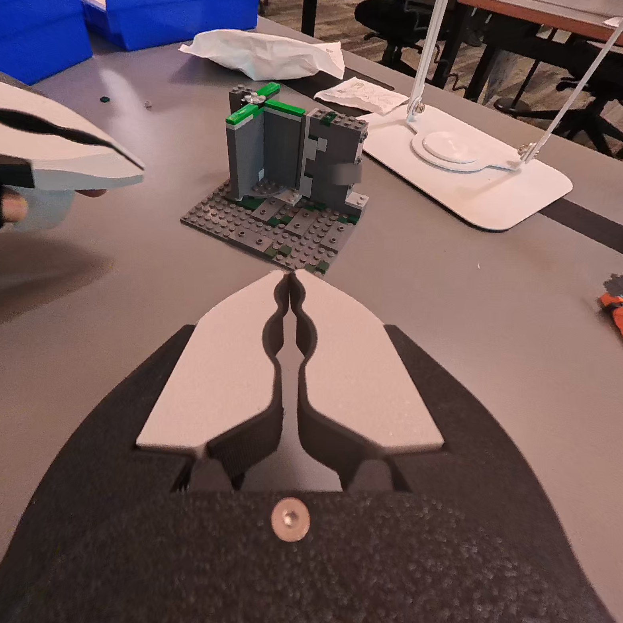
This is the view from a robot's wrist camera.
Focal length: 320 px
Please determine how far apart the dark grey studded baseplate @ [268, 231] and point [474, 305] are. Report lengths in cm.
16.5 cm
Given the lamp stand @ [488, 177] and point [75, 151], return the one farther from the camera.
the lamp stand @ [488, 177]
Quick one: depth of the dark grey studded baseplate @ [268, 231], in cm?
25.6 cm
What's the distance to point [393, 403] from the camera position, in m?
0.075 m
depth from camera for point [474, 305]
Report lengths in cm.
24.2 cm
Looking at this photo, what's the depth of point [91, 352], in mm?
183 mm
